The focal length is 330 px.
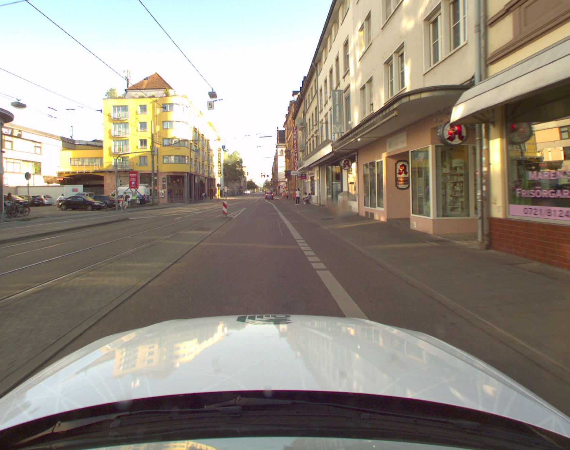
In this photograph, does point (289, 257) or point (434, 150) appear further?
point (434, 150)

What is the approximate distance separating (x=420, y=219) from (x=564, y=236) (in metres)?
5.19

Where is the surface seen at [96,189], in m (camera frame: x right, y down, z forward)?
(-30.92, -5.69, 51.27)

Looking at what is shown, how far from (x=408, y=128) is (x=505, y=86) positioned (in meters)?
5.97

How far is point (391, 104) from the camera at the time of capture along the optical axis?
891 centimetres

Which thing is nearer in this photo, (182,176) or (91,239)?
(91,239)

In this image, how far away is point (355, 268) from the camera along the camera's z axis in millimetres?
6872

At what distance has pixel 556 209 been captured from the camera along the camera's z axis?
6217 millimetres

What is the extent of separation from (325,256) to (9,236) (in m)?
11.5

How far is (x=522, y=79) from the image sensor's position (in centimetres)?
531

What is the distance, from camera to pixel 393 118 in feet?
30.4

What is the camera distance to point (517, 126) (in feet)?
23.9

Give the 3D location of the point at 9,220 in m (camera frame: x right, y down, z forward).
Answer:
(-17.04, -0.24, 19.15)

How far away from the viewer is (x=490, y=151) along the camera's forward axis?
761 cm

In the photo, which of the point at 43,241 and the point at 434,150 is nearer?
the point at 434,150

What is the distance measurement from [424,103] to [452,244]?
142 inches

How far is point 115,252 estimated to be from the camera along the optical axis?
8.87m

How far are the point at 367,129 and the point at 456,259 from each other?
595cm

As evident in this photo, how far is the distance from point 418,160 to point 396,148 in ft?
5.89

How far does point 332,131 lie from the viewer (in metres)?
20.7

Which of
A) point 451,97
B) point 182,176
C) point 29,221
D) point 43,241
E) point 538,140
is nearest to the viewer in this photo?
point 538,140

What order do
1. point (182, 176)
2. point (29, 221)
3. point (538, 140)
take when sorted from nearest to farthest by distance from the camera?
1. point (538, 140)
2. point (29, 221)
3. point (182, 176)

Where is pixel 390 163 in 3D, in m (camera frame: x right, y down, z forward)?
(4.31, -2.58, 13.92)
